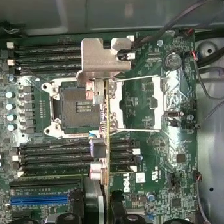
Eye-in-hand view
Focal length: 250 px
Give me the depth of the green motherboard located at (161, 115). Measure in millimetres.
~277 millimetres

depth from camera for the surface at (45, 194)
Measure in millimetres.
~314 millimetres

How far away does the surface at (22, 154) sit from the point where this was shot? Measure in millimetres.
~301 millimetres

